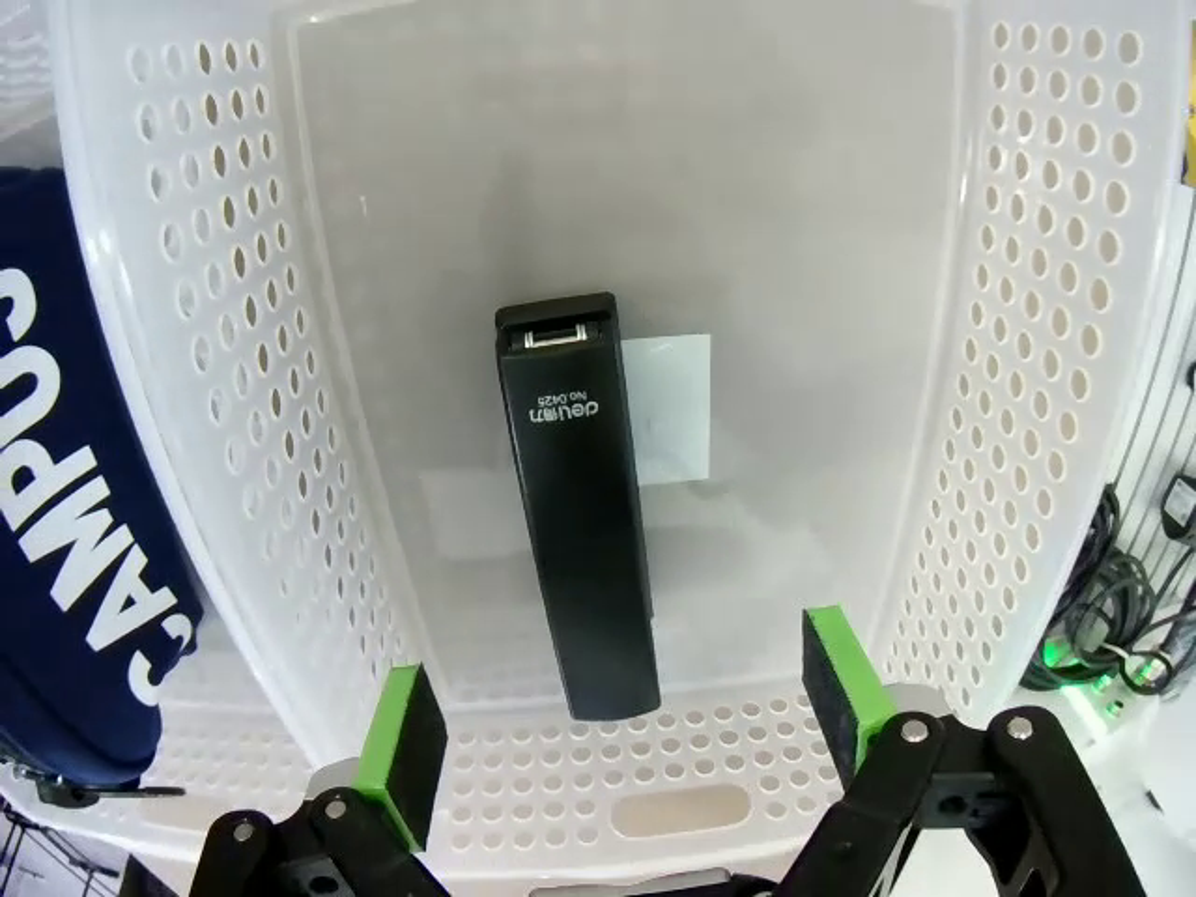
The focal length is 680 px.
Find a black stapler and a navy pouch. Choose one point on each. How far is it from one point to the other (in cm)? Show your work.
Black stapler: pixel (576, 511), depth ≈ 16.6 cm
Navy pouch: pixel (75, 563), depth ≈ 16.0 cm
Offset in the image plane ≈ 15.4 cm
Depth offset = 16.6 − 16.0 = 0.6 cm
Total distance = √(offset in the image plane² + depth offset²) = √(15.4² + 0.6²) = 15.4 cm
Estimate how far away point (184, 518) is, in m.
0.12
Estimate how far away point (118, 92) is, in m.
0.09
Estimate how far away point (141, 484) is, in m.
0.19
